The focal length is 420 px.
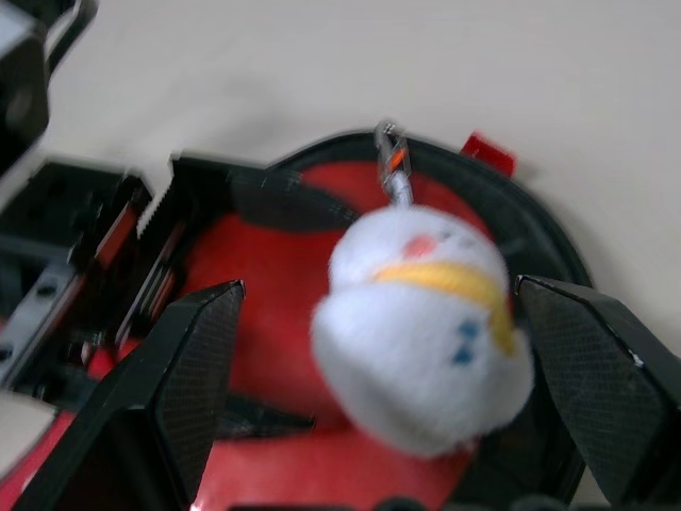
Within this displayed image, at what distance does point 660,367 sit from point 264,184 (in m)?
0.12

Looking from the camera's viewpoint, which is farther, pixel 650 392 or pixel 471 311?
pixel 471 311

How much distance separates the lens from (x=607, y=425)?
70mm

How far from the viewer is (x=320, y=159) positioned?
177mm

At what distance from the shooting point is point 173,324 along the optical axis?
0.243 ft

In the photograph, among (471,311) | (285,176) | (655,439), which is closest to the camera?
(655,439)

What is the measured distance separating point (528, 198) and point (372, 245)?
0.07 metres

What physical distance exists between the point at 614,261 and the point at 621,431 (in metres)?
0.09

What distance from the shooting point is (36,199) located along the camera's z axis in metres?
0.12

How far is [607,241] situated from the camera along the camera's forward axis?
0.14 m

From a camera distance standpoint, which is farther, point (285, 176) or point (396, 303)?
point (285, 176)

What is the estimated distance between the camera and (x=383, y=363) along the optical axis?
0.300ft

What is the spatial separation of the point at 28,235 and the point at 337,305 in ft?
0.29

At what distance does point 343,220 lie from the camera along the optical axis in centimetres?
14.4

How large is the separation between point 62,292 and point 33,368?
2.1 cm

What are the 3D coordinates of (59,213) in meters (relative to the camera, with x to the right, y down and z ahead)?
(-0.079, -0.012, 0.120)

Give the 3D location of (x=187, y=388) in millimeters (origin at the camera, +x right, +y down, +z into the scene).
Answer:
(-25, 22, 70)

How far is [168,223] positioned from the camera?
0.16 meters

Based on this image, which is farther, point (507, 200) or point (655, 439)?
point (507, 200)

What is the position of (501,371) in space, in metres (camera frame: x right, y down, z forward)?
(0.037, 0.026, 0.094)

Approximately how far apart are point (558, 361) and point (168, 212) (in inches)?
5.30

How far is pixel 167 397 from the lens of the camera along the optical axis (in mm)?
63

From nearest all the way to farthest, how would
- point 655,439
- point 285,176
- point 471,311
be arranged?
point 655,439, point 471,311, point 285,176
